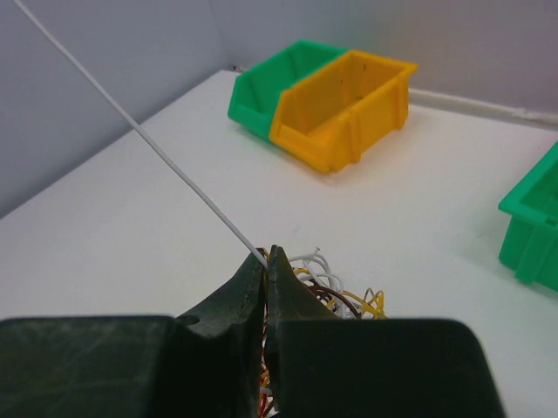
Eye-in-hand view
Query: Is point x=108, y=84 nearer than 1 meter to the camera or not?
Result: Yes.
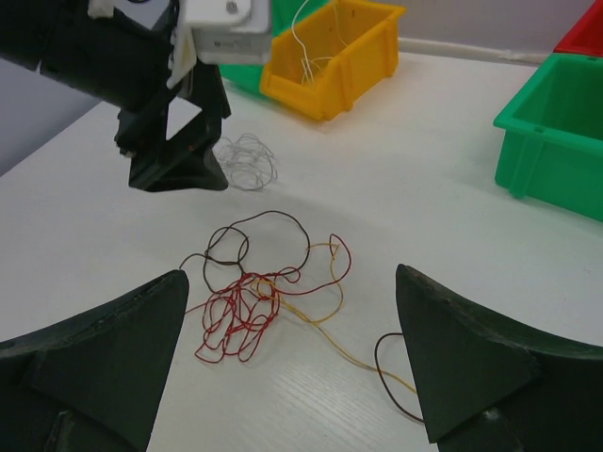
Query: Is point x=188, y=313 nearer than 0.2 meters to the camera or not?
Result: No.
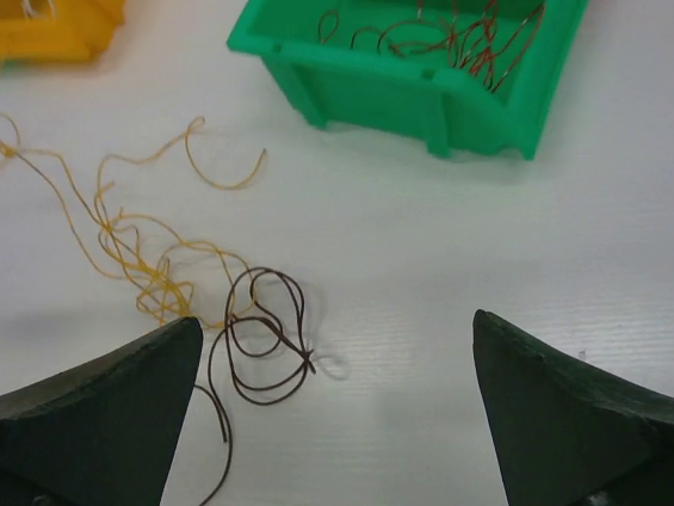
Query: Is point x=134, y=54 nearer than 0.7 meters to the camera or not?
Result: Yes.
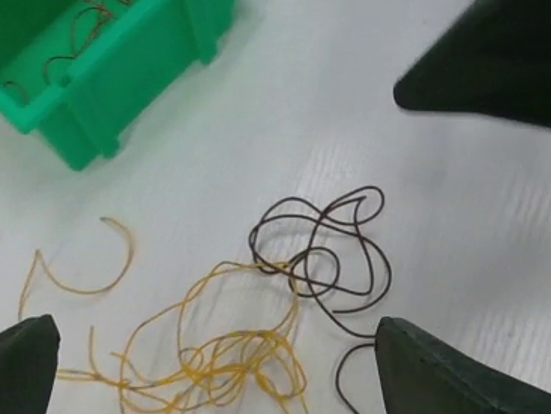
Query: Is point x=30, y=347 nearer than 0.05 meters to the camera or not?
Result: No.
